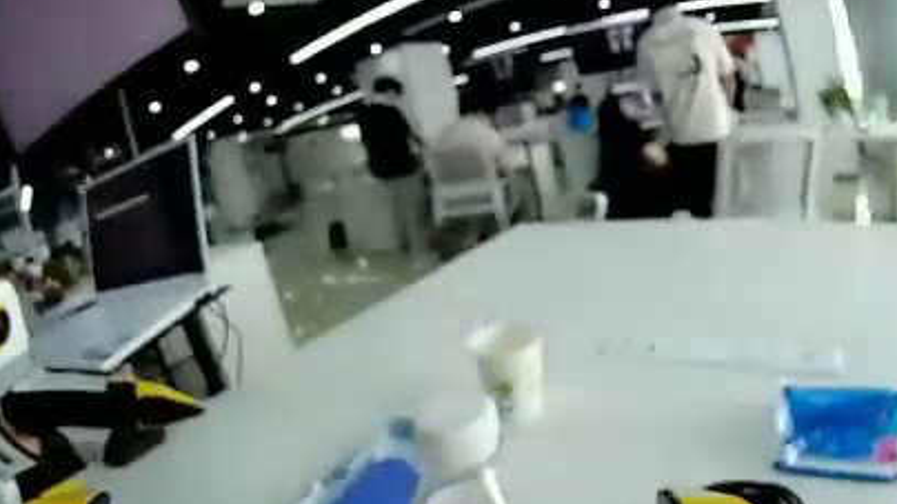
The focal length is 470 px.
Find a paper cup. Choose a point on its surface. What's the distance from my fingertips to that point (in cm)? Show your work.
Where the fingertips would meet: pixel (419, 485), depth ≈ 12.8 cm
Paper cup: pixel (507, 356), depth ≈ 40.1 cm
Forward = object depth - fingertip depth = 40.1 - 12.8 = 27.3 cm
Right of the fingertips ≈ 10.0 cm
Down from the fingertips ≈ 0.0 cm
Total distance = √(forward² + right² + down²) = √(27.3² + 10.0² + 0.0²) = 29.1 cm
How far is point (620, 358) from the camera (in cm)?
47.2
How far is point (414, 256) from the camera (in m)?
4.05
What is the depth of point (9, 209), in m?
3.32
